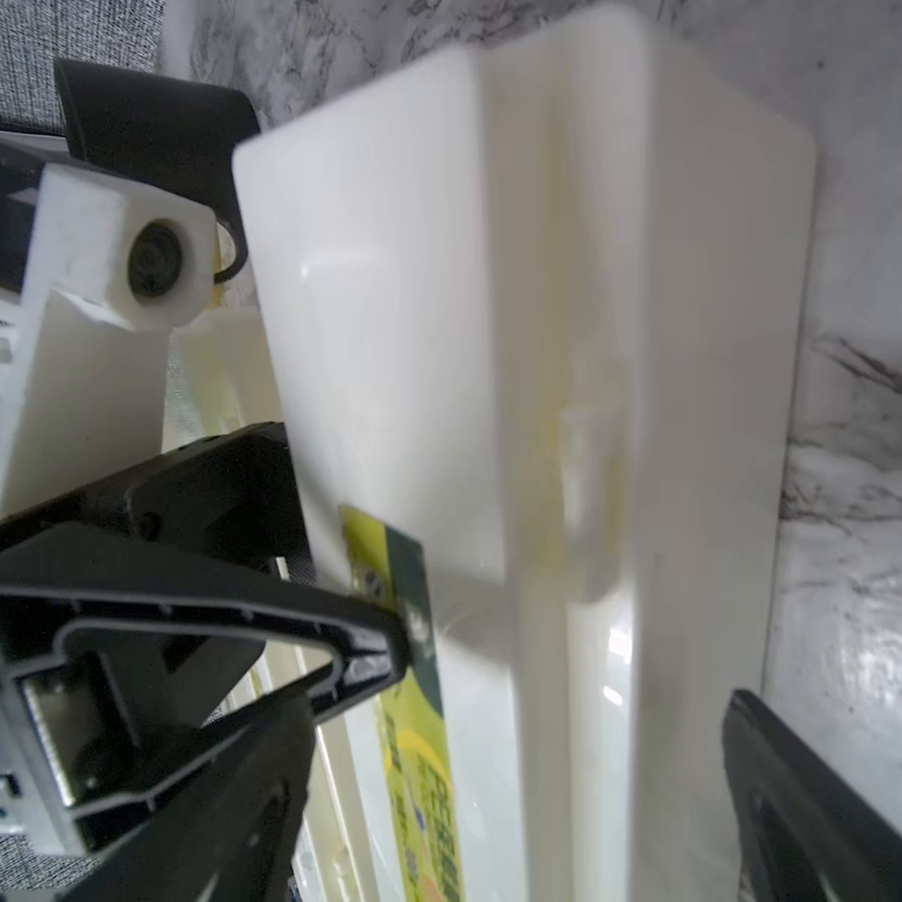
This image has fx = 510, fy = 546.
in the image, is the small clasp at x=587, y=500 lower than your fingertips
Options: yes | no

no

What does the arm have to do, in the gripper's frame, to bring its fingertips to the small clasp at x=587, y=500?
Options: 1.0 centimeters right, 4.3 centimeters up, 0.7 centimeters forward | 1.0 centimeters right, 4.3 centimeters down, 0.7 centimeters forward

1.0 centimeters right, 4.3 centimeters up, 0.7 centimeters forward

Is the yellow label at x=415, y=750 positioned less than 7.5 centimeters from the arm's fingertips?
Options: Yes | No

Yes

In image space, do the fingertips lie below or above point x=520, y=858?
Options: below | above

above

